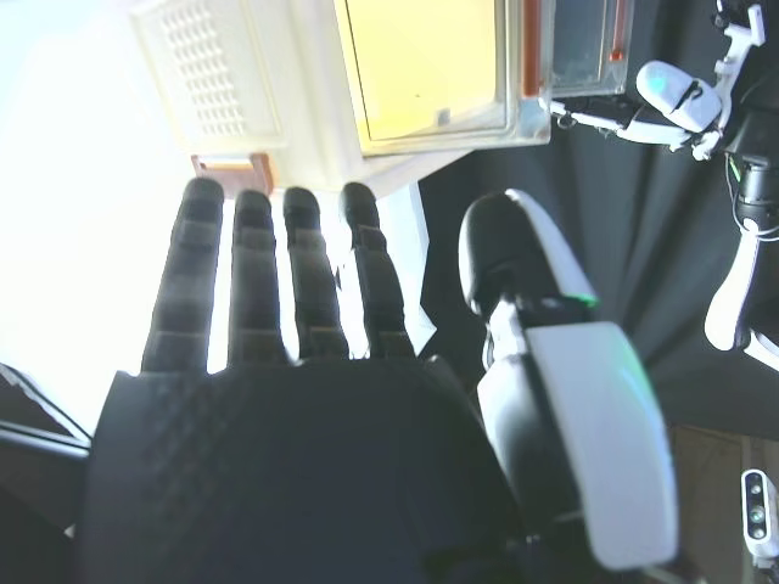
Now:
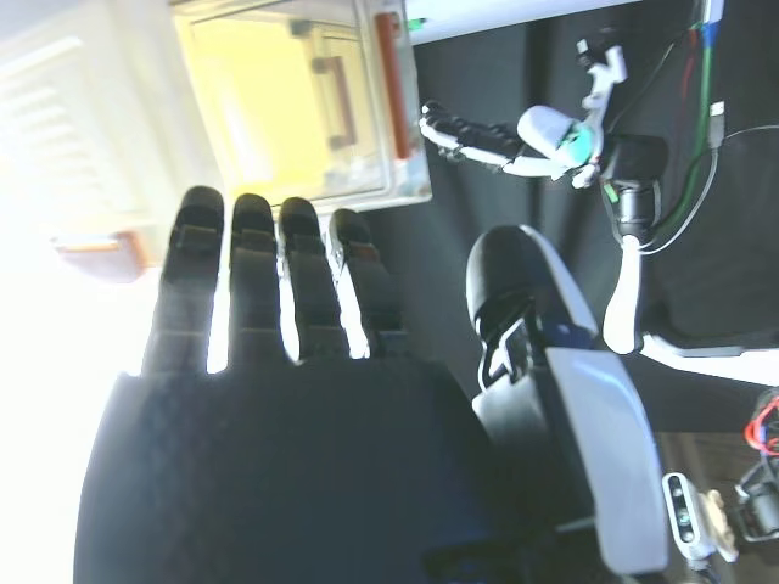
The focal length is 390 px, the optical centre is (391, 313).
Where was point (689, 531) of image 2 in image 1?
[761, 528]
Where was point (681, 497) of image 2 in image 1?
[758, 494]
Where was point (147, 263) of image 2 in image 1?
[277, 184]
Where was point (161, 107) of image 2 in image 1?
[307, 33]
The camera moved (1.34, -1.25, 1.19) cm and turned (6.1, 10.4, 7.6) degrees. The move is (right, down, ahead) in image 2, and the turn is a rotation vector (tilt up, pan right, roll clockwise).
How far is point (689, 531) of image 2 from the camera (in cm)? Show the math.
In image 1: (761, 528)
Lens distortion: too large to triangulate
Depth ≈ 32.3 cm
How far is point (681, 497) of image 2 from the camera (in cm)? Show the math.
In image 1: (758, 494)
Lens distortion: too large to triangulate
Depth ≈ 35.0 cm
